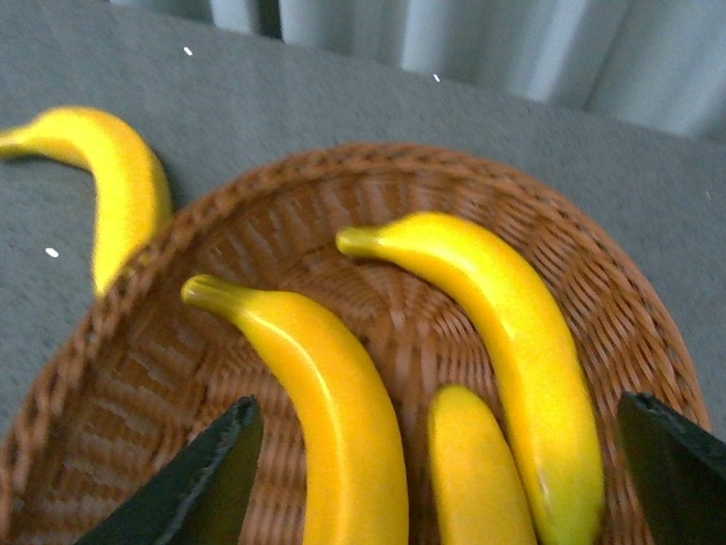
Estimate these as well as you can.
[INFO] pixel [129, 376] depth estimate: 22.3 centimeters
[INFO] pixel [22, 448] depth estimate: 18.2 centimeters
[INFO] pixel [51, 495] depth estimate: 18.6 centimeters
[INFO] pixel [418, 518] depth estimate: 22.4 centimeters
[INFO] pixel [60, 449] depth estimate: 19.3 centimeters
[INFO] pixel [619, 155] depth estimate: 40.7 centimeters
